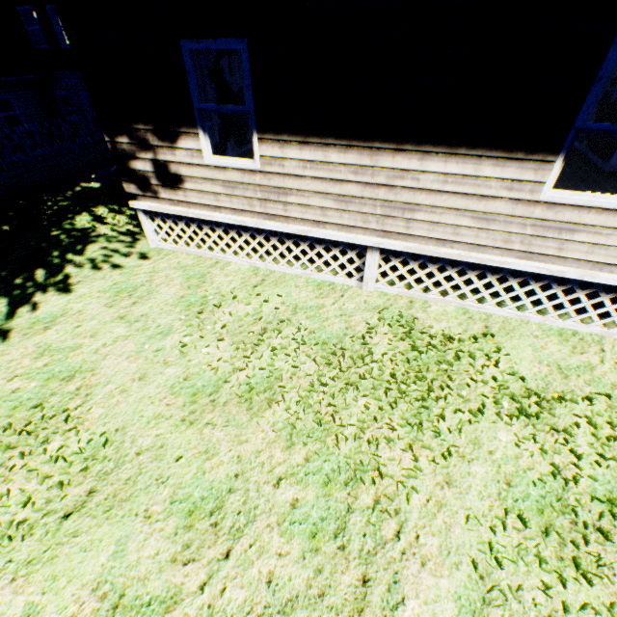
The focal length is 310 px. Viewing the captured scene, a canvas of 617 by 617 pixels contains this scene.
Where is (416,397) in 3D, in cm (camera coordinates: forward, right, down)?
(392, 138, 113)

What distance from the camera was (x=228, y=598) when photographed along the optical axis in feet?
8.39

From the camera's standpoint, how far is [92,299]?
5613 mm

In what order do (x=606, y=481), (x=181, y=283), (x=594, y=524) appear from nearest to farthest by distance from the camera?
(x=594, y=524), (x=606, y=481), (x=181, y=283)

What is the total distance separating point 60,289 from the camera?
230 inches

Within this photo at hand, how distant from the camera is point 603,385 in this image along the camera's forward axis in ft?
13.6

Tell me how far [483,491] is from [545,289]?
170 inches

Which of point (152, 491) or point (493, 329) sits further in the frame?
point (493, 329)

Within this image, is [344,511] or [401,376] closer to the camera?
[344,511]

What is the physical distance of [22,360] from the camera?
4.53 m

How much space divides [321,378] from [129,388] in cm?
258

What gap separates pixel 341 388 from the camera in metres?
4.02

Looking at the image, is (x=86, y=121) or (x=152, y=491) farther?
(x=86, y=121)

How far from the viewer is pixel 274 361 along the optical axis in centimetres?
449

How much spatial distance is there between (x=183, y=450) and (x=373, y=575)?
2254 mm

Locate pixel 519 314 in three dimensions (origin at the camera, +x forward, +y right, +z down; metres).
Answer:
(5.11, 3.49, 0.10)

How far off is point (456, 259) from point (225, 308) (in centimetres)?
393

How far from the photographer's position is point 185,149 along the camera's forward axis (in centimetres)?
525

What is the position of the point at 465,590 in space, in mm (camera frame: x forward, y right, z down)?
(2588, 1314, 2365)

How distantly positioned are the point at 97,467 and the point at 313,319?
3364 mm

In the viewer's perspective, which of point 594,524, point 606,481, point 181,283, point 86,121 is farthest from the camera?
point 86,121

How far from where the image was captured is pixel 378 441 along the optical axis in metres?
3.48

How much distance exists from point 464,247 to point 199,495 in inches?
187
